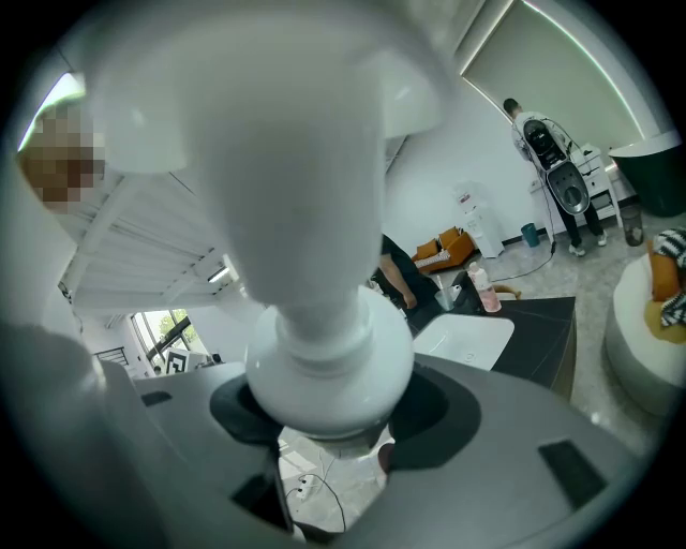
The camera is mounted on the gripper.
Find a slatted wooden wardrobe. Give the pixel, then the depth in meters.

not in view

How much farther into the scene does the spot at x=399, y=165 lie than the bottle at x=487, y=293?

2.60 m

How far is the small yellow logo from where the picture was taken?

not in frame

